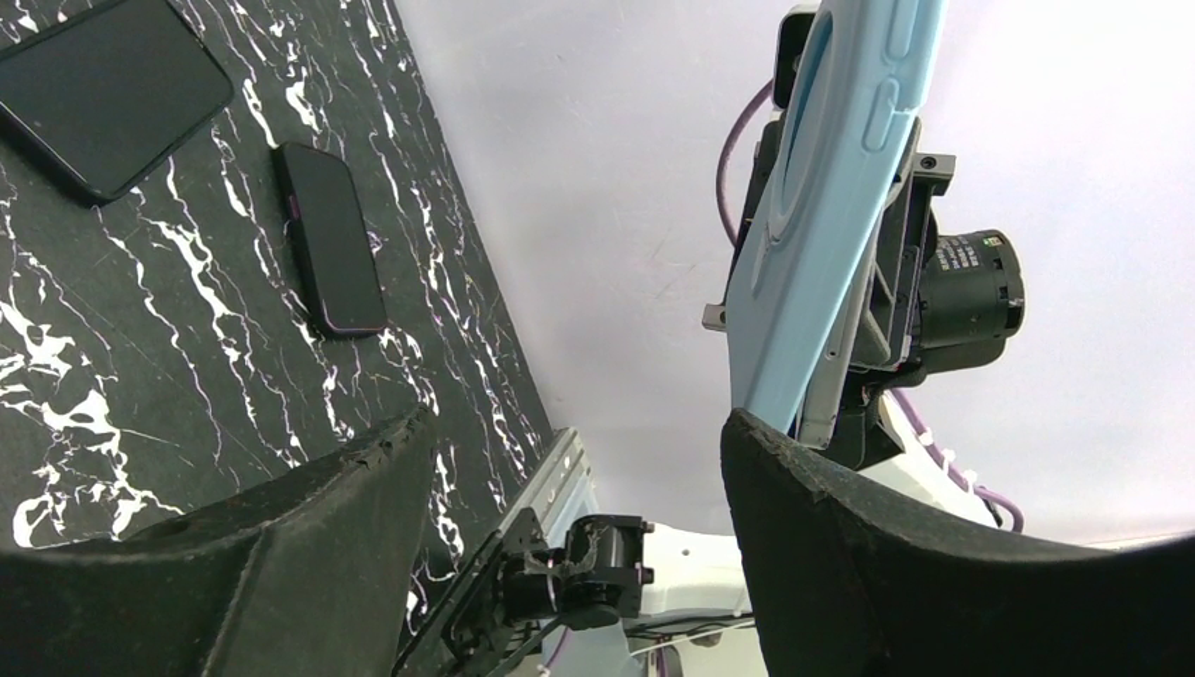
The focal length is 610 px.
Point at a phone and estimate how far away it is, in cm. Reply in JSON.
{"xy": [330, 239], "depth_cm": 46.8}
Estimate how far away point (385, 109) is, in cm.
61.2
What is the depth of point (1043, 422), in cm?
68.1
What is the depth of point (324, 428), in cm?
42.8
